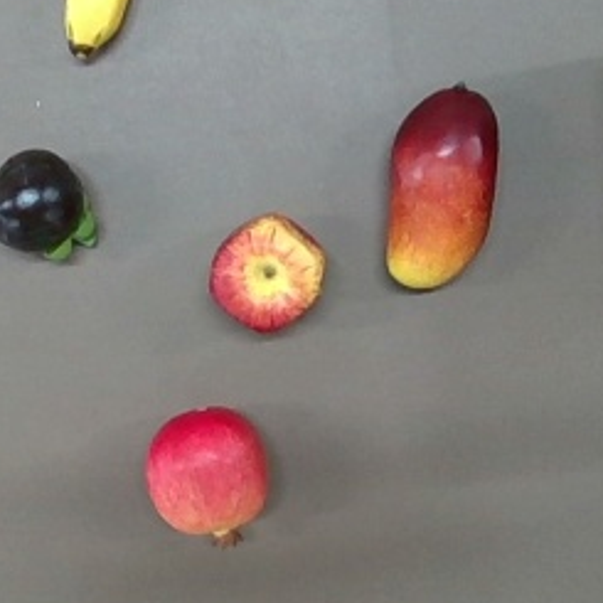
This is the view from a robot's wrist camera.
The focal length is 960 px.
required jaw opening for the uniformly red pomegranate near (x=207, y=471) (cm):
7
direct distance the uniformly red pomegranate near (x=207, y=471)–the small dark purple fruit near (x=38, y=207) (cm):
19
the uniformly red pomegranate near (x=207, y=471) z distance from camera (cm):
57
